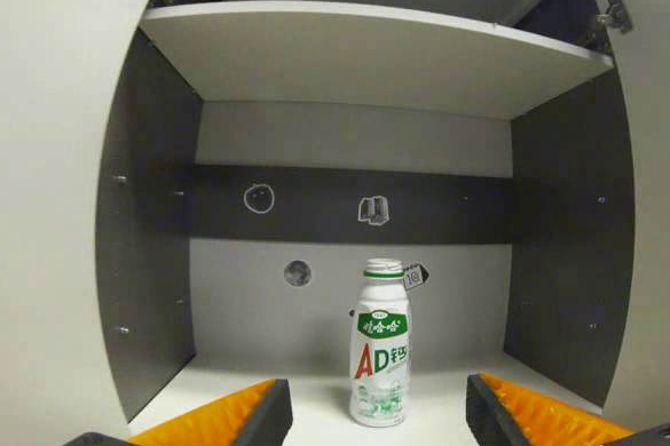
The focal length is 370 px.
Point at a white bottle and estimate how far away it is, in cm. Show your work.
Position in the image: (379, 342)
Endpoints: (349, 342), (410, 344)
Apparent span = √((410 - 349)² + (344 - 342)²) = 61 px
Real span ≈ 6.1 cm
Depth = focal length × real span / apparent span = 370 × 6.1 / 61 = 37.0 cm
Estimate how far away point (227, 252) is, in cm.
52.5
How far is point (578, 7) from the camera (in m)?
0.360
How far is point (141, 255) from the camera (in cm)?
33.4
